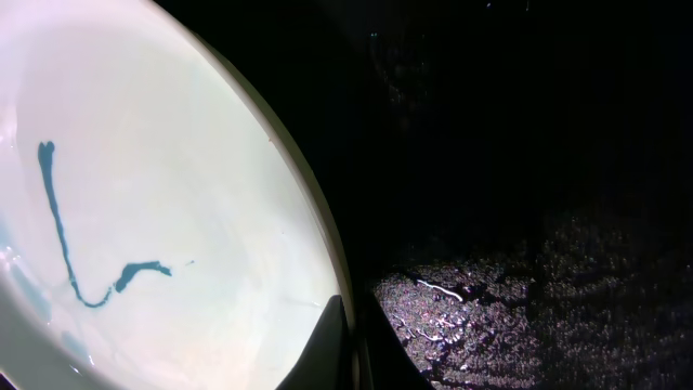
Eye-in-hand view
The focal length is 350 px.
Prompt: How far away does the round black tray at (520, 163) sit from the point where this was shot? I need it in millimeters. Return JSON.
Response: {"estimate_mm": 86}

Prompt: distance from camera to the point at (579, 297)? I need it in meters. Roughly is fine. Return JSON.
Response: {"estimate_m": 0.09}

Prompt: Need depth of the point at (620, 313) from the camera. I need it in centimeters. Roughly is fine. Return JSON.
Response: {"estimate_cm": 9}

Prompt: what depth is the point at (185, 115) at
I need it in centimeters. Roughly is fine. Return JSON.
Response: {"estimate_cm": 10}

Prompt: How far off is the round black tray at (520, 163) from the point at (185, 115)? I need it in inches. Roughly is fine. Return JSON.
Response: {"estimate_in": 4}

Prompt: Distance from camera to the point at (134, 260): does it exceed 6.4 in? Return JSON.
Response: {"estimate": false}

